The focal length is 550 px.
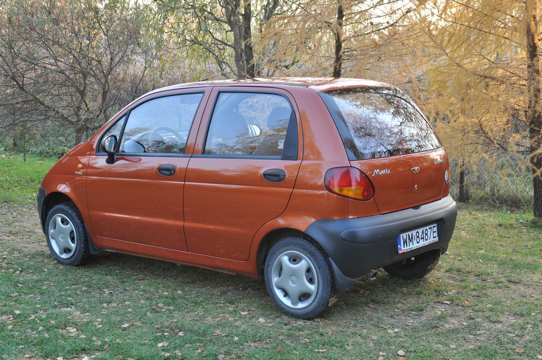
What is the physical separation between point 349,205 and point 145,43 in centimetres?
834

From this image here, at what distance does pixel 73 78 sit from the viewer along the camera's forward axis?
11.1 m

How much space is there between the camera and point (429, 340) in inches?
147

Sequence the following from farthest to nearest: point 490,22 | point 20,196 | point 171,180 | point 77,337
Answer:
point 20,196 > point 490,22 > point 171,180 > point 77,337

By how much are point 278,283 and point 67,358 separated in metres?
1.57

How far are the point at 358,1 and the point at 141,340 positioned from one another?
18.1 feet

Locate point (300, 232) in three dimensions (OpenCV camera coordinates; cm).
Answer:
(21, 39, 407)

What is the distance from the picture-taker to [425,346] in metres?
3.62

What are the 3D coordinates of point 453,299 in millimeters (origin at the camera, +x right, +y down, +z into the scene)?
(1499, 980, 4535)

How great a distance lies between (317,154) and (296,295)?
42.9 inches

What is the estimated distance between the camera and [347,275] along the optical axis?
392 cm

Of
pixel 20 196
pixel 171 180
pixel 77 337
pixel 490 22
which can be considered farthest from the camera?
pixel 20 196

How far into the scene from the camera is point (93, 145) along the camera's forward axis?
17.6ft

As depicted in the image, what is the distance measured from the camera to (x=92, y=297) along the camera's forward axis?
15.3 ft

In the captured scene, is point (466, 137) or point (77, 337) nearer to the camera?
point (77, 337)

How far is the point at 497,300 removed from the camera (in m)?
4.52

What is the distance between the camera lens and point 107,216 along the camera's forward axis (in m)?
5.16

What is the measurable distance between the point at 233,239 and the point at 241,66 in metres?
6.74

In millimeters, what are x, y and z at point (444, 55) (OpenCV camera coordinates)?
(2404, -1719, 7629)

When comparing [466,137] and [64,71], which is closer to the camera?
[466,137]

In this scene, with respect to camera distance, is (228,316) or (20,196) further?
(20,196)

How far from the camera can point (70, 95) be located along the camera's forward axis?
11305 millimetres

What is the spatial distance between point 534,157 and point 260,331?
547 centimetres
